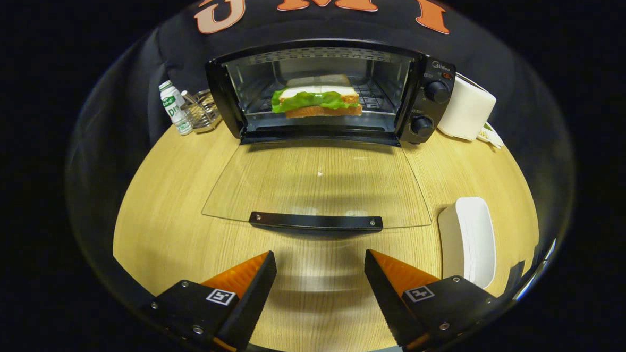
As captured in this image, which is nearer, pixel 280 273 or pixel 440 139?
pixel 280 273

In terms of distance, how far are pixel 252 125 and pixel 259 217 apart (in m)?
0.18

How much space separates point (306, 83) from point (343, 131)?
0.10m

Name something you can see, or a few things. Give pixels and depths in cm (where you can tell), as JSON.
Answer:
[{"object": "door handle", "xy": [316, 221], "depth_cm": 16.2}, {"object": "table", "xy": [163, 210]}]

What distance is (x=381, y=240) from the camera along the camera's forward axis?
182 mm

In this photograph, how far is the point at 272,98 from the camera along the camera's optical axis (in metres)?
0.20

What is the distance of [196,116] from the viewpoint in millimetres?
307

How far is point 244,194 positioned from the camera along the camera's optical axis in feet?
0.79

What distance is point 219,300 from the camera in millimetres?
54

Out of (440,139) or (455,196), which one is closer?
(455,196)

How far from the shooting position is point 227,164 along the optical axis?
0.28 meters

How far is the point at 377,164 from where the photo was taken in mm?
255

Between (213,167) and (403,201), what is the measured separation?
0.32 metres

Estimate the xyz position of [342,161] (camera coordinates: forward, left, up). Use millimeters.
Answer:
(264, -45, 25)

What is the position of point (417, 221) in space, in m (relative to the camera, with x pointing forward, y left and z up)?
(0.189, -0.135, -0.067)

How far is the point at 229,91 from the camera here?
0.651 ft

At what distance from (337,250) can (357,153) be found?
172 millimetres

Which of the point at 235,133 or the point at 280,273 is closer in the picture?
the point at 280,273
